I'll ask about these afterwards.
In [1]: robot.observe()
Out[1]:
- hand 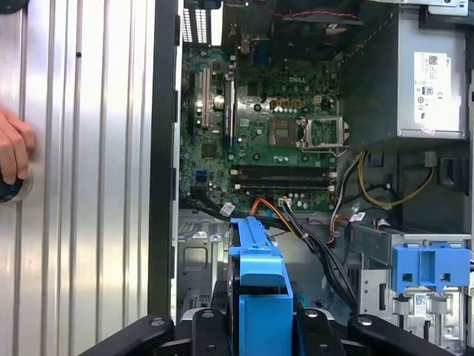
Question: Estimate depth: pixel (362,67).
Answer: 39.6 cm

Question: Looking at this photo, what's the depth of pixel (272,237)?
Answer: 40.9 cm

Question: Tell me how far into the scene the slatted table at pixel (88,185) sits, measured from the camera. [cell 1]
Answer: 44.4 cm

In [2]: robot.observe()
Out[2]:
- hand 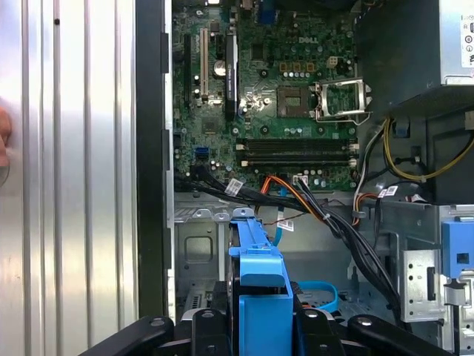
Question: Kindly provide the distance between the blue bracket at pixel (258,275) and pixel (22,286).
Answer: 39.9 cm

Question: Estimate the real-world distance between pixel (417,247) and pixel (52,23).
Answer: 51.5 cm

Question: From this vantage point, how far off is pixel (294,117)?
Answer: 38.7 cm

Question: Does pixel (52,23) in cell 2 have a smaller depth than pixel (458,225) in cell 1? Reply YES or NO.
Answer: NO

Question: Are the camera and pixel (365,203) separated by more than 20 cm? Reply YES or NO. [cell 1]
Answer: YES

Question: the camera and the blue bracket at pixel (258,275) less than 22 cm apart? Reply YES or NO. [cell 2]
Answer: YES

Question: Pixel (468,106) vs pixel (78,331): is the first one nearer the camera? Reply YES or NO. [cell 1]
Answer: YES

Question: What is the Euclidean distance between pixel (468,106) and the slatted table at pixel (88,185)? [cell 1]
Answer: 50.4 cm

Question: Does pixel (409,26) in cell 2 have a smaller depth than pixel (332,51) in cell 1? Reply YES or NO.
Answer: YES

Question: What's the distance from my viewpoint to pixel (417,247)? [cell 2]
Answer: 27.6 cm

